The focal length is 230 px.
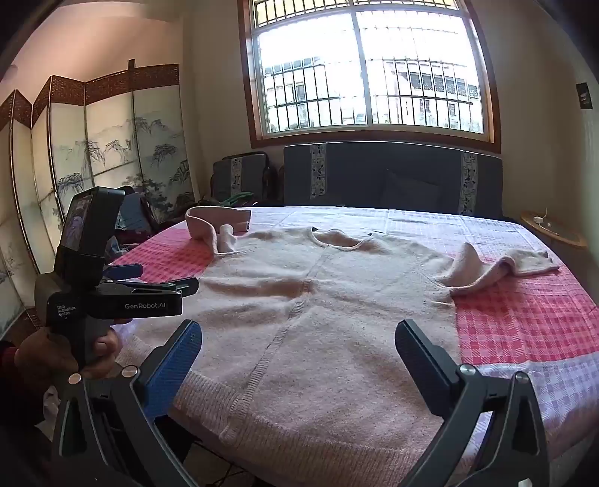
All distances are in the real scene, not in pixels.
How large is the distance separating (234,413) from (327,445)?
0.096 metres

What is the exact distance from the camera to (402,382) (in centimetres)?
19.8

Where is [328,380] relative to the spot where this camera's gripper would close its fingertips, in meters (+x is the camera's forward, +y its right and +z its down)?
(0.089, 0.030, 0.095)

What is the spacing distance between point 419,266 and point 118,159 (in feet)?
7.725

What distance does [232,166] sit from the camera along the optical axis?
6.100ft

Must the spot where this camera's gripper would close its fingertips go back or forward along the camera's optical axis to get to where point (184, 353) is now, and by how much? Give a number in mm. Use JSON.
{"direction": "back", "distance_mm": 40}

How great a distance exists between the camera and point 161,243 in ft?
2.207

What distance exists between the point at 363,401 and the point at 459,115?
2.016 metres

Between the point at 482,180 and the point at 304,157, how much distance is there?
4.107ft

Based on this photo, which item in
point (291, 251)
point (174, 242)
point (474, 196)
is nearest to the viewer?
point (291, 251)

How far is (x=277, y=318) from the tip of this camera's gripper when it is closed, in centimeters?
19.5

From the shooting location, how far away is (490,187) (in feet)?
3.383

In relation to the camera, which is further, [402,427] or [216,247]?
[216,247]

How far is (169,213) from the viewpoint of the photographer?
2.027 metres

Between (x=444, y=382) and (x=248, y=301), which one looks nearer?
(x=444, y=382)

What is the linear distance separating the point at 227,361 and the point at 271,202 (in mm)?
1538

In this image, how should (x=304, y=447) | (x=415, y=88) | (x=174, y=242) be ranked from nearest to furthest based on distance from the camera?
(x=304, y=447)
(x=174, y=242)
(x=415, y=88)

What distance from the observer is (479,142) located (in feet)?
3.570

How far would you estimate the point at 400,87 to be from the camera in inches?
53.00

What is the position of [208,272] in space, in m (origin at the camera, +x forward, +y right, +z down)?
(0.451, -0.187, 0.036)

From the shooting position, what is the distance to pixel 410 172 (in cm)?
124.7

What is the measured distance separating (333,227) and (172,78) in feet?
7.884

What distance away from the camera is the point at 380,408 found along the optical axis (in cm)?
17.7

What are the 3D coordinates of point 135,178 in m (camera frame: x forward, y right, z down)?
(1.676, -1.531, -0.717)

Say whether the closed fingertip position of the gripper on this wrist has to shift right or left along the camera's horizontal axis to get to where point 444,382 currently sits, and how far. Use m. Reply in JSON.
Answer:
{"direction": "right", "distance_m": 0.051}

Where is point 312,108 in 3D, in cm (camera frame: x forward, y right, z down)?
(175.1, 12.0, -131.0)

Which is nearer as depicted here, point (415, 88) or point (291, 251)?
point (291, 251)
